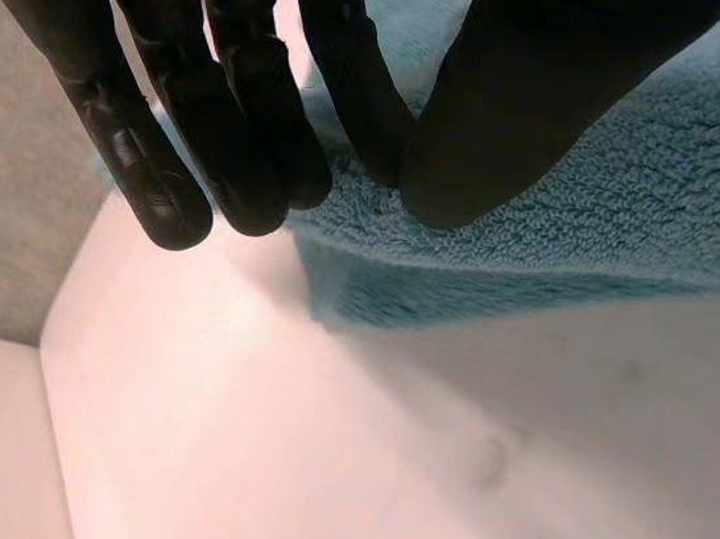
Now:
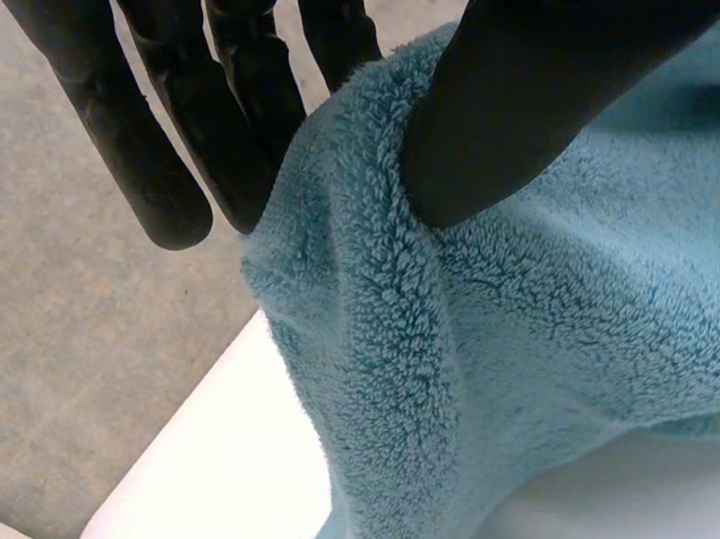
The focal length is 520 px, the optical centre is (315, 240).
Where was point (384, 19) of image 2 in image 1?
out of view
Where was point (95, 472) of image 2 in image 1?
[37, 264]
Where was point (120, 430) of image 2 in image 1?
[51, 217]
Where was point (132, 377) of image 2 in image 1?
[45, 156]
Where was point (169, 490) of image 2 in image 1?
[114, 263]
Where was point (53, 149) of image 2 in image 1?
out of view
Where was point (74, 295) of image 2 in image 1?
out of view
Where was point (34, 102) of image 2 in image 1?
out of view
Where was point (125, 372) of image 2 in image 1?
[35, 151]
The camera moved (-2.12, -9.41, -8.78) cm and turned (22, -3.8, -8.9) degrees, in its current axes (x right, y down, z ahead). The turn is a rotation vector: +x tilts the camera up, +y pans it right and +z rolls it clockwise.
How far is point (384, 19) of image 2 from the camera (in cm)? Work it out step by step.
In image 1: out of view, so can't triangulate
Estimated depth ≈ 82.7 cm
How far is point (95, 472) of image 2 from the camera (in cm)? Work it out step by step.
In image 1: (37, 264)
Lens distortion: small
With the camera's turn undone = (37, 264) rotated by (-22, 3.8, 8.9) degrees = (44, 428)
Disparity in x = 44 - 95 = -51 px
Pixels from centre = 44 - 315 = -271 px
Depth = (focal length * move right - pixels from centre * move ahead) / disparity = (520 * (-2.12) - (-271) * (-8.78)) / (-51) = (-1102.4 - 2379.38) / (-51) = -3481.78 / (-51) = 68.3 cm
